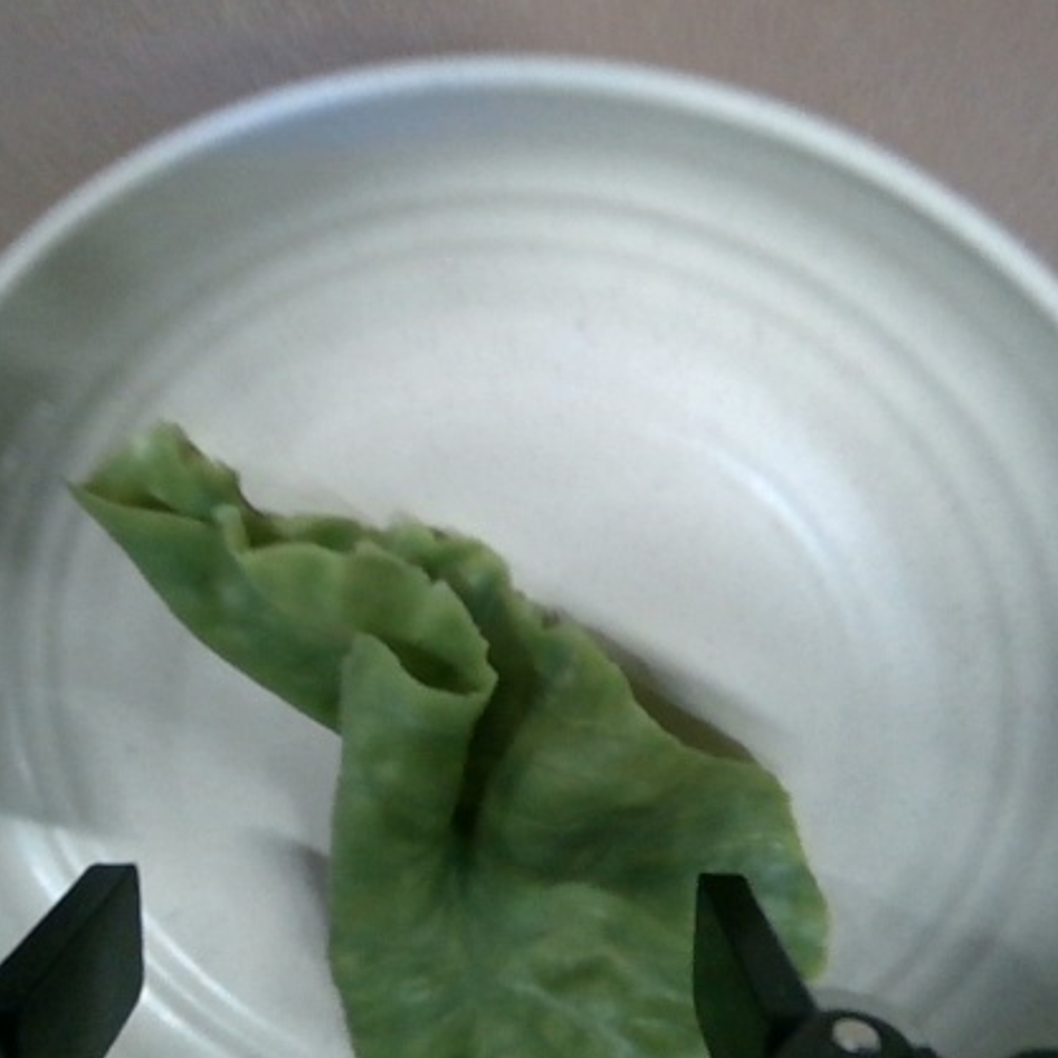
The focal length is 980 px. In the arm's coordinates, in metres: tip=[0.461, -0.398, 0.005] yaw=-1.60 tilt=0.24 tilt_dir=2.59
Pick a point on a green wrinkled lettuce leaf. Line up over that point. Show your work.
Green wrinkled lettuce leaf: at (527, 831)
Where the gripper would land: (419, 923)
Gap right in the image: about 0.018 m
Gap up in the image: about 0.022 m
Image right, in the arm's axes = (cos(yaw), sin(yaw)) = (cos(-1.60), sin(-1.60)) = (-0.029, -1.000)
Image up, in the arm's axes = (-sin(yaw), cos(yaw)) = (1.000, -0.029)
Move = gap right * image right + gap up * image up = 0.018 * (-0.029, -1.000) + 0.022 * (1.000, -0.029) = (0.021, -0.019) m
Target = tip + move = (0.461, -0.398) + (0.021, -0.019) = (0.482, -0.417) m
Length of the move = sqrt(0.021^2 + (-0.019)^2) = 0.028 m
Lined up before moving (within 0.02 m)? 0.028 >= 0.02, so no
